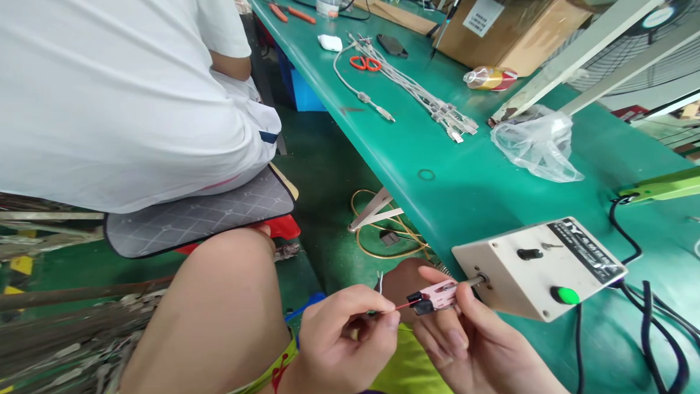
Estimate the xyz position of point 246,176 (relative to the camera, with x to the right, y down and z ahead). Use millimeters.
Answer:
(-245, -64, 474)

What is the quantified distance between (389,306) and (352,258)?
0.856m

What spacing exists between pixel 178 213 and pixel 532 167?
785mm

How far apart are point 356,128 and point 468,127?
0.259 metres

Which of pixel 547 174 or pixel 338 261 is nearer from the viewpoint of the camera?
pixel 547 174

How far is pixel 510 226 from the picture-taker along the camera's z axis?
0.256 m

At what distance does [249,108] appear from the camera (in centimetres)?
44.7

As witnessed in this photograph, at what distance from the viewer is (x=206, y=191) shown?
447 millimetres

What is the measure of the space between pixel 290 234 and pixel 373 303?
859 millimetres

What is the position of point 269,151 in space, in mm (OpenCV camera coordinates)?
(-204, -152, 504)

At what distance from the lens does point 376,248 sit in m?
0.992

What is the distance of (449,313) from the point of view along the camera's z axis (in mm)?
148

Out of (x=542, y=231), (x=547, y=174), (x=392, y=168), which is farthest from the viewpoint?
(x=547, y=174)

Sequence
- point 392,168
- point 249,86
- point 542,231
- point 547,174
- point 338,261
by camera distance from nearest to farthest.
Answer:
1. point 542,231
2. point 392,168
3. point 547,174
4. point 249,86
5. point 338,261

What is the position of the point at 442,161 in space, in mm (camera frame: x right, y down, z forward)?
(169, -84, 322)

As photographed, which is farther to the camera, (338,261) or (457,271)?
(338,261)

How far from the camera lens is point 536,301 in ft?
0.458

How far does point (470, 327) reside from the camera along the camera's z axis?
14.6 cm

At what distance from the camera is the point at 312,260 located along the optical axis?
3.026ft

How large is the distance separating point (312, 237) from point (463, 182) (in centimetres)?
86.2

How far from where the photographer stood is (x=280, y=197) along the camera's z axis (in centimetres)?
51.6

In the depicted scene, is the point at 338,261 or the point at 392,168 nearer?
the point at 392,168

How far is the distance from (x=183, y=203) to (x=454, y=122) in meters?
0.667
